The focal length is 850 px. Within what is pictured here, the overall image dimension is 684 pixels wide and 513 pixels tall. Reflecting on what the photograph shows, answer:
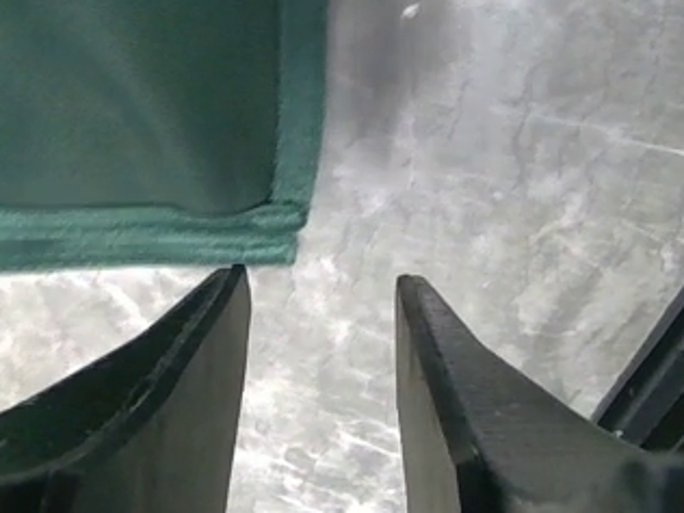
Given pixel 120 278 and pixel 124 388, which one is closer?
pixel 124 388

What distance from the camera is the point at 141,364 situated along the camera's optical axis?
100 millimetres

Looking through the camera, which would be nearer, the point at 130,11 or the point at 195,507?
the point at 195,507

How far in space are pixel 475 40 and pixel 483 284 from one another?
6.5 cm

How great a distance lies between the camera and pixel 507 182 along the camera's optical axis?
0.564 ft

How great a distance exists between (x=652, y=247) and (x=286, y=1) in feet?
0.326

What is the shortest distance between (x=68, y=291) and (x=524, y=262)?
10.3 centimetres

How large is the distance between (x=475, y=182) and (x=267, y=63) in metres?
0.050

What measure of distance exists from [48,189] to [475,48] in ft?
0.292

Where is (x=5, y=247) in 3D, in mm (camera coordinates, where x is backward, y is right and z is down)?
(-182, -72, -2)

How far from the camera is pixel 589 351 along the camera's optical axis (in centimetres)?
21.2

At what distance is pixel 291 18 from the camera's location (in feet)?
0.469

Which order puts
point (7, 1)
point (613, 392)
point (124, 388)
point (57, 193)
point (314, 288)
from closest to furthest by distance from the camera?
point (124, 388) → point (7, 1) → point (57, 193) → point (314, 288) → point (613, 392)

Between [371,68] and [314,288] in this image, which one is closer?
[371,68]

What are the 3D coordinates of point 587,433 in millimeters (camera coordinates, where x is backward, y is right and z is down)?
(-81, 23, 17)

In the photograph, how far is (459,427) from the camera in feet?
0.270

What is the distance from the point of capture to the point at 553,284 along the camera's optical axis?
194 millimetres

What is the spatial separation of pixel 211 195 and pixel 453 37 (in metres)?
0.058

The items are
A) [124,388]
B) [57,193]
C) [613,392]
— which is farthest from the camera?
[613,392]

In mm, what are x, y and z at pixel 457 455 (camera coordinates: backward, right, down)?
(-73, 10, 17)

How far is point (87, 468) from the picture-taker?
67mm

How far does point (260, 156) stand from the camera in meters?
0.165

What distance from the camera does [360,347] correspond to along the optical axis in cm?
20.9
